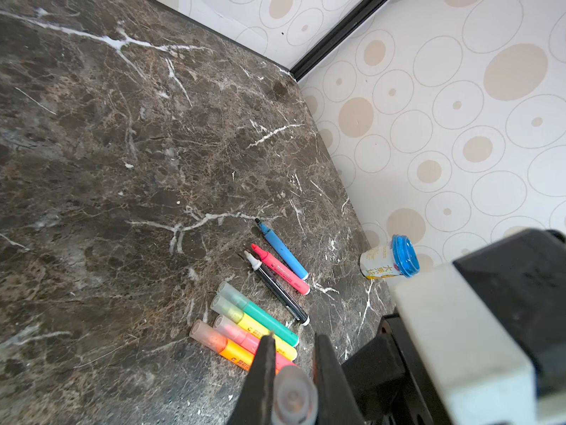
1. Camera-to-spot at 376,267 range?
0.542 meters.
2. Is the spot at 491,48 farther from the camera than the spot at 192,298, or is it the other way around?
The spot at 491,48.
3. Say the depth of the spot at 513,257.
0.063 meters.
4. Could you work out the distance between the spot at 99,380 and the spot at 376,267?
0.505 meters.
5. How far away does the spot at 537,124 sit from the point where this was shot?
0.495 meters.
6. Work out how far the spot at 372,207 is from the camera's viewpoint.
0.723 meters.
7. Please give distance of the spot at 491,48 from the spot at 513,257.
0.699 meters.
